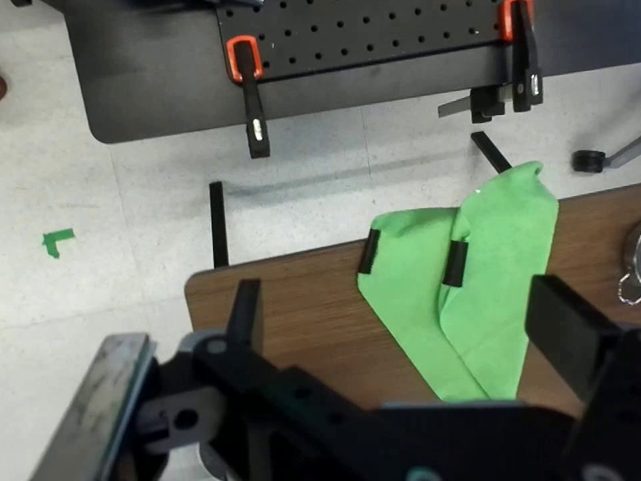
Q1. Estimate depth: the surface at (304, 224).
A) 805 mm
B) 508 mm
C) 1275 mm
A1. C

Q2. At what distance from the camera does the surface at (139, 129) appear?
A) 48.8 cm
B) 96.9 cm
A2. A

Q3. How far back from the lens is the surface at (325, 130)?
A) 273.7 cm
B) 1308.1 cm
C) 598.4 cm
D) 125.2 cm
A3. D

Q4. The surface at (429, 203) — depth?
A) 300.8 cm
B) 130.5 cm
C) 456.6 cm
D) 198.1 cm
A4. B

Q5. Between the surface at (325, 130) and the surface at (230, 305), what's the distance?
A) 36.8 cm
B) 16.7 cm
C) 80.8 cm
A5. C

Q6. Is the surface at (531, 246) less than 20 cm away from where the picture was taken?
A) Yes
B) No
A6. B

